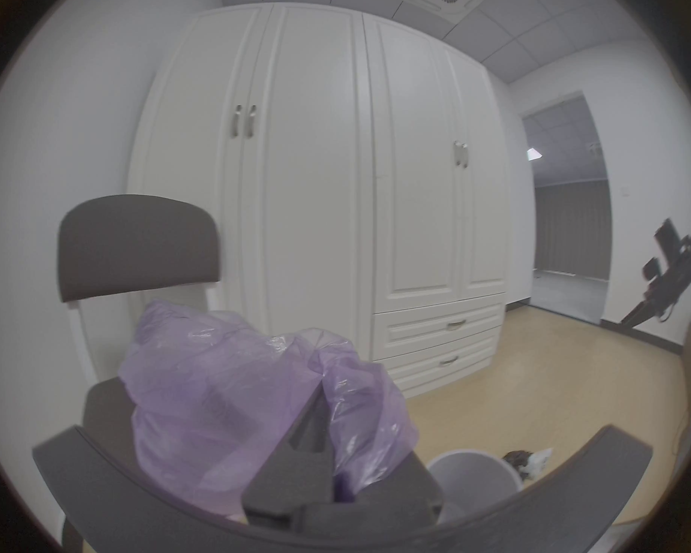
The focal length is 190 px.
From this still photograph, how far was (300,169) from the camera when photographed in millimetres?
508

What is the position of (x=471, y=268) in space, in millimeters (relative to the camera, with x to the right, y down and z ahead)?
(539, -37, 744)

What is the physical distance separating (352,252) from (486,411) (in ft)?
2.863

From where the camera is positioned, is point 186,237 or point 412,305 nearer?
point 186,237

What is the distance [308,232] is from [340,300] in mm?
226

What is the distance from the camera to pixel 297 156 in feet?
1.637

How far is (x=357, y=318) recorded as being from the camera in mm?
627

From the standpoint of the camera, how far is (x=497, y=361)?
94.7cm

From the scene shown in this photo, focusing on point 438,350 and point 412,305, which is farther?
point 438,350

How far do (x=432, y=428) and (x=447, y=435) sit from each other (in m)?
0.064

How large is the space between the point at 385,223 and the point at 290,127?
0.416 m

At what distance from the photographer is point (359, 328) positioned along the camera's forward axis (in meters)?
0.635

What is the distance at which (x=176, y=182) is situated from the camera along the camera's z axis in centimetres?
41.0

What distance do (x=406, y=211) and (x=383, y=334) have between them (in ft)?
1.411

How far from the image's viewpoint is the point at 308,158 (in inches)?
20.00

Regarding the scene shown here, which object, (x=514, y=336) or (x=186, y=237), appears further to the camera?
(x=514, y=336)

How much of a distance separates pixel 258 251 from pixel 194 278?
18.6 centimetres

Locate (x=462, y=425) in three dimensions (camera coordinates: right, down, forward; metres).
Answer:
(0.462, 0.583, 0.573)

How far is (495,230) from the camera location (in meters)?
0.761

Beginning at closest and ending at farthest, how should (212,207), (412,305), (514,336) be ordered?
(212,207), (412,305), (514,336)

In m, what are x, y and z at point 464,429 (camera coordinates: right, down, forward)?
(0.460, 0.587, 0.551)

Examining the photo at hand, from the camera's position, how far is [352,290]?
23.90 inches

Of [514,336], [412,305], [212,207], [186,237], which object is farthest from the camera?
[514,336]
